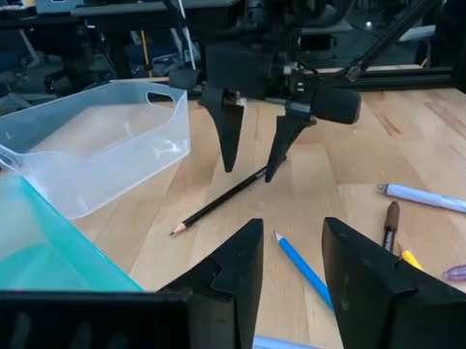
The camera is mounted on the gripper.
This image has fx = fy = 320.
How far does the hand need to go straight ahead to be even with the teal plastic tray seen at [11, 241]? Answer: Close to 5.7 inches.
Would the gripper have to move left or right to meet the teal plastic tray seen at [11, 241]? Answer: Left, that's it.
